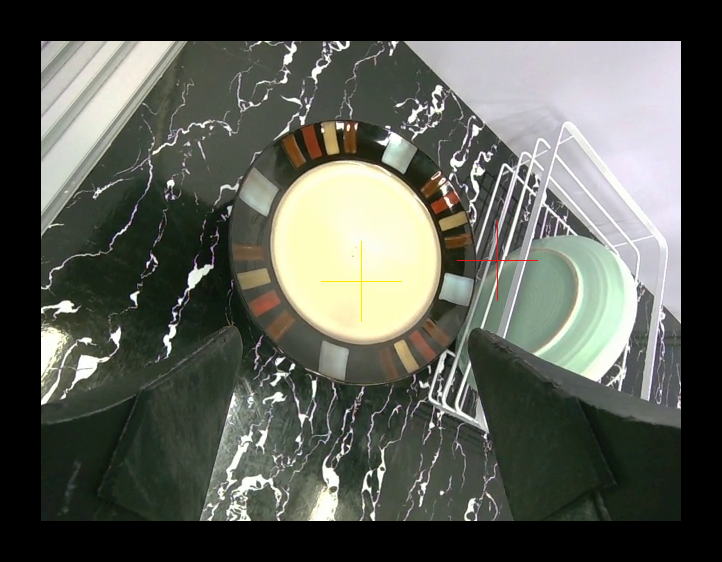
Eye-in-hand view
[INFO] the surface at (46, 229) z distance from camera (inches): 11.6
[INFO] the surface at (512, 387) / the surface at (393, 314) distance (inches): 9.2
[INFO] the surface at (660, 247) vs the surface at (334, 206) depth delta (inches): 13.5
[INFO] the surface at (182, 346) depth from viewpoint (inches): 13.2
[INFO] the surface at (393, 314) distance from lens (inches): 13.5
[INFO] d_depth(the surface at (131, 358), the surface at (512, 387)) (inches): 8.1
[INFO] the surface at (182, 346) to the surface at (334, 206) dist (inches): 7.0
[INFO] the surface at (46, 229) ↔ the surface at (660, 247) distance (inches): 33.5
